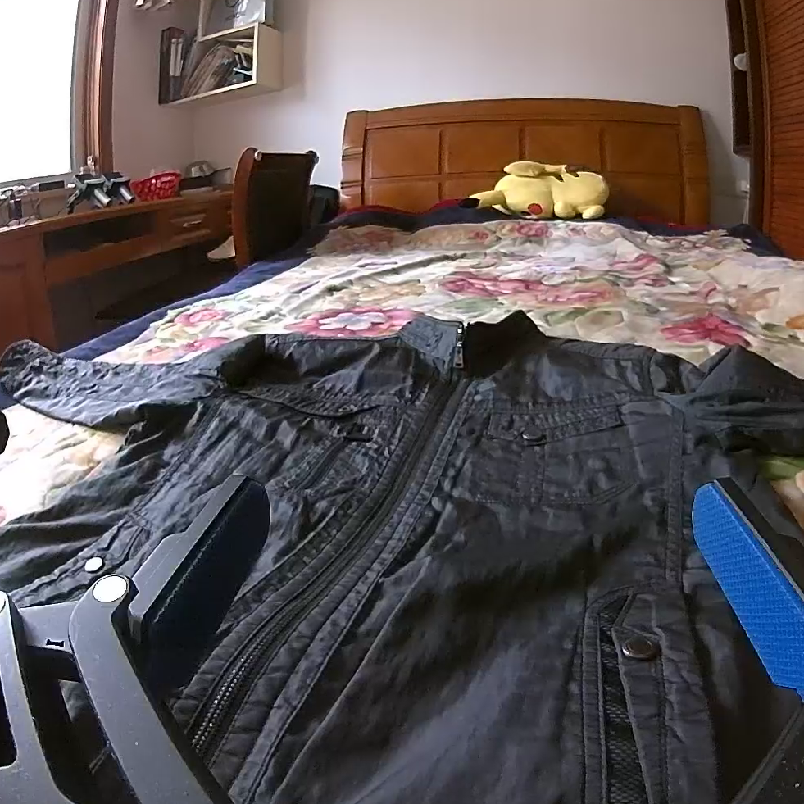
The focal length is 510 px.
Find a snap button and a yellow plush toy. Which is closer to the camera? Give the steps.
Snap button: pixel (641, 649), depth ≈ 17.1 cm
Yellow plush toy: pixel (541, 190), depth ≈ 162.0 cm
Comparison: 17.1 < 162.0
Closer: snap button
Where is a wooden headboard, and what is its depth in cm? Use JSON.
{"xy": [404, 156], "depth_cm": 185.7}
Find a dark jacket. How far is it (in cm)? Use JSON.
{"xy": [418, 667], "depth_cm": 17.2}
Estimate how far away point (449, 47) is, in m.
1.799
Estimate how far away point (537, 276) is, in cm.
109.1
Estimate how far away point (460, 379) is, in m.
0.514
